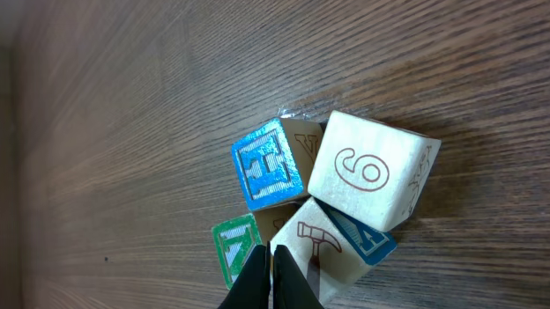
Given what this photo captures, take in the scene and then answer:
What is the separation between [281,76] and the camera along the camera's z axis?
0.474 feet

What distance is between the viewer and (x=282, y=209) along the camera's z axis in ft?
0.43

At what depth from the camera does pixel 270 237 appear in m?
0.12

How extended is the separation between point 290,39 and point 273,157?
6.7 cm

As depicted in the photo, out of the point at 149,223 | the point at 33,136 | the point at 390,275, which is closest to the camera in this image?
the point at 390,275

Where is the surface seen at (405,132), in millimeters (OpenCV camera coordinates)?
(36, -6, 80)

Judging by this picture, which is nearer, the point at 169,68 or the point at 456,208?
the point at 456,208

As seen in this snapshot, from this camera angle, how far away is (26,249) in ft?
1.79

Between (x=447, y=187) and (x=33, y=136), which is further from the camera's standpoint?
(x=33, y=136)

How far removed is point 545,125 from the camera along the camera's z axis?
8.4 cm

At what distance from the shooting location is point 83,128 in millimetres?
332

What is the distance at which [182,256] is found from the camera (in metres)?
0.20

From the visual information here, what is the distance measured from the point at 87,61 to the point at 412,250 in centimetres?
36.9

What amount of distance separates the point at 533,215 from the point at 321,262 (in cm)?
6.6

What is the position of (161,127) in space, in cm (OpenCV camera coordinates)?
(-8.7, -2.1, 21.9)

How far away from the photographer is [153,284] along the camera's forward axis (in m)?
0.23

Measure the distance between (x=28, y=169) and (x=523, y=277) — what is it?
691mm

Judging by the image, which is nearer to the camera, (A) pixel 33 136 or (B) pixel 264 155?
(B) pixel 264 155

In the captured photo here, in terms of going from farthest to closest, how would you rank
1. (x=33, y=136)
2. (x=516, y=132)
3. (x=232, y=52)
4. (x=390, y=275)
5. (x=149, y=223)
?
(x=33, y=136)
(x=149, y=223)
(x=232, y=52)
(x=390, y=275)
(x=516, y=132)

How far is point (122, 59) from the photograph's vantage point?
0.26 m

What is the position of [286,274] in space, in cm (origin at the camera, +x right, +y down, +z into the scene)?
(0.3, 3.0, 7.1)

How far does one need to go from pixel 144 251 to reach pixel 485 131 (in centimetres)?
24.7

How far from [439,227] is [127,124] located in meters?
0.25
